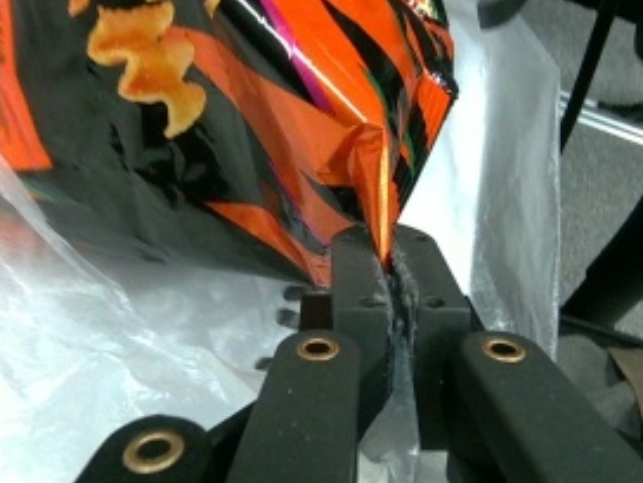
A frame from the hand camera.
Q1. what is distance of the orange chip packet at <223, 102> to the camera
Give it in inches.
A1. 4.3 in.

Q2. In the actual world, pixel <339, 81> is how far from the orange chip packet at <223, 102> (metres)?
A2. 0.028 m.

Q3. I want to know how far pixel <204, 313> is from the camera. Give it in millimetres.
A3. 190 mm.

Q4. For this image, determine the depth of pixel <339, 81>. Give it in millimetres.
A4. 97 mm.

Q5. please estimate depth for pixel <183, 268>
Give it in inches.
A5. 7.6 in.

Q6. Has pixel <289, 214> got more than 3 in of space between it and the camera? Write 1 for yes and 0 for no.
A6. 1

